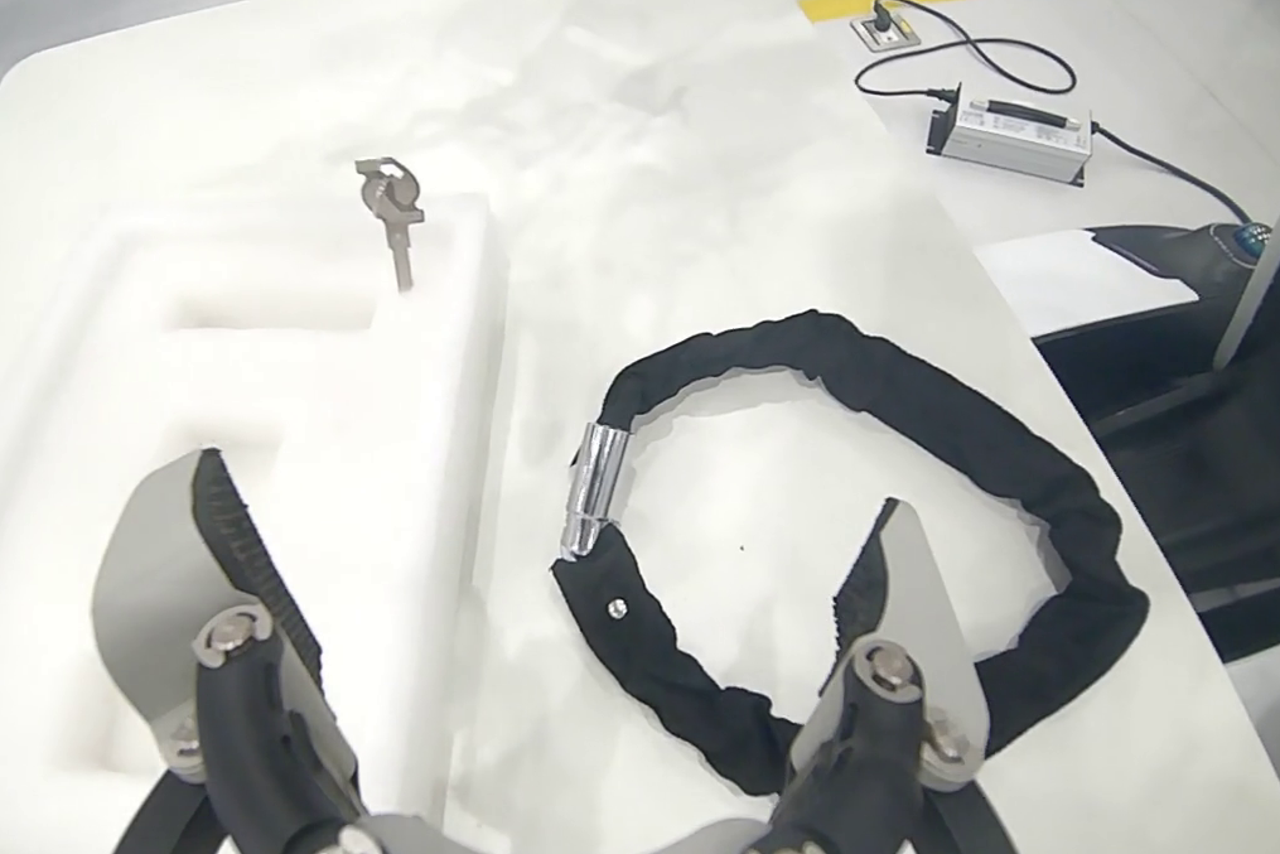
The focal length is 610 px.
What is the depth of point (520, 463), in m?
0.269
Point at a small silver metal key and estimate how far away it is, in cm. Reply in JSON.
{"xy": [386, 183], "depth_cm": 24.3}
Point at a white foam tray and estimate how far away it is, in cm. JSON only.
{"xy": [257, 331], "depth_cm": 26.6}
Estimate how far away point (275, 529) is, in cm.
22.4
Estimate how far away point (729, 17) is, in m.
0.410
